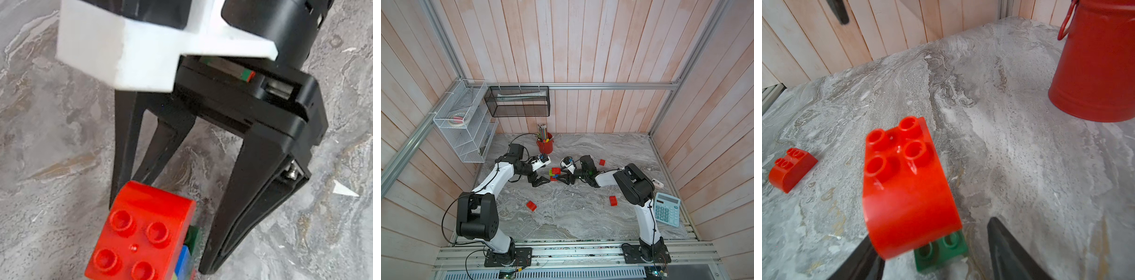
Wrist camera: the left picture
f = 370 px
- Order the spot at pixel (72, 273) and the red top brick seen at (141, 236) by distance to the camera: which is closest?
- the red top brick seen at (141, 236)
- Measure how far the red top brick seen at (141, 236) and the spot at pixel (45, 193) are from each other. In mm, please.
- 146 millimeters
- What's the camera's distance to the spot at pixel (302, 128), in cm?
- 16.4 centimeters
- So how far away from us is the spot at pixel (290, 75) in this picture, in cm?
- 16.6 centimeters
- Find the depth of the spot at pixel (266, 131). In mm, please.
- 167 millimeters
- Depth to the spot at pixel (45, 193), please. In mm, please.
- 277 millimeters
